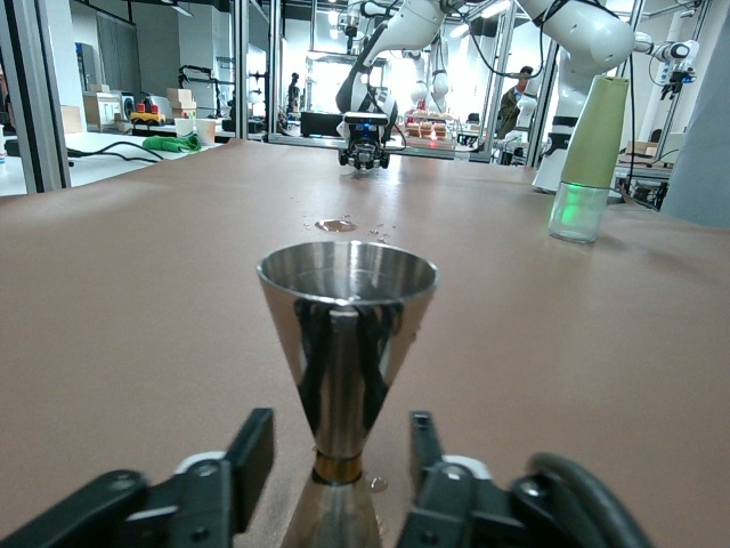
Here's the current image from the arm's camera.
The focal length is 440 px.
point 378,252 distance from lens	6.2 in
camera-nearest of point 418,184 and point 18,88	point 18,88
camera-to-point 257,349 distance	11.8 in
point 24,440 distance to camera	8.1 in
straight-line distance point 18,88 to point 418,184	30.5 in
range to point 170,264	17.1 in
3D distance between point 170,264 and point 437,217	17.8 in
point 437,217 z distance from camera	29.5 in
